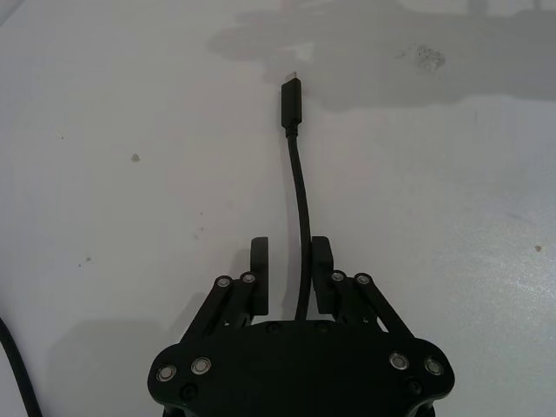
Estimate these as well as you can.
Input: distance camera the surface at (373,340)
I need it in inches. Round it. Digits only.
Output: 4
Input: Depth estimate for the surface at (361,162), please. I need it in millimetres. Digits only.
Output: 185
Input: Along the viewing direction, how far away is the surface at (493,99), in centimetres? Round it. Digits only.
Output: 19
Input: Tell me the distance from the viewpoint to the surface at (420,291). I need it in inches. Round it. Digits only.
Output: 6
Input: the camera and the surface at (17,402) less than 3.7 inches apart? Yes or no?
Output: No
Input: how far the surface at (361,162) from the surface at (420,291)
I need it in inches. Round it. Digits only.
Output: 3
